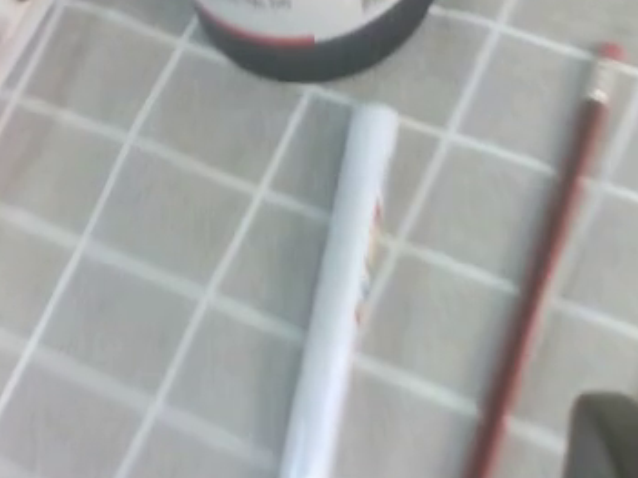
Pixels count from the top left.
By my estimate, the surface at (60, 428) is 351 mm from the camera.
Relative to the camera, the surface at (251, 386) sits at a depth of 346 mm.
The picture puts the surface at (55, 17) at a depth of 392 mm.
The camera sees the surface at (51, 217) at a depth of 373 mm.
